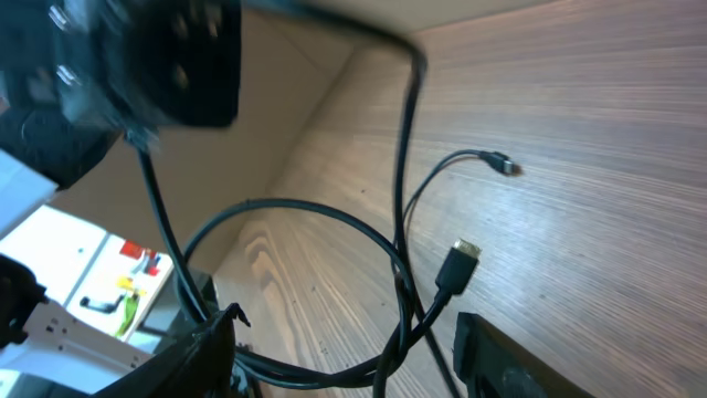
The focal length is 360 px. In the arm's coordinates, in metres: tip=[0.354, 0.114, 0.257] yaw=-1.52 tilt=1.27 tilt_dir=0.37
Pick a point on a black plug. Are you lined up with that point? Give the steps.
Black plug: at (497, 159)
Spot straight below the gripper: below the image
Error right in the image: about -0.021 m
Error up in the image: about 0.286 m
Image right, in the arm's axes = (cos(yaw), sin(yaw)) = (cos(-1.52), sin(-1.52)) = (0.051, -0.999)
Image up, in the arm's axes = (-sin(yaw), cos(yaw)) = (0.999, 0.051)
Move = error right * image right + error up * image up = -0.021 * (0.051, -0.999) + 0.286 * (0.999, 0.051) = (0.285, 0.036) m
Target = tip + move = (0.354, 0.114) + (0.285, 0.036) = (0.639, 0.150) m
Length of the move = sqrt(0.285^2 + 0.036^2) = 0.287 m
Lined up (within 0.02 m)? 0.287 >= 0.02, so no
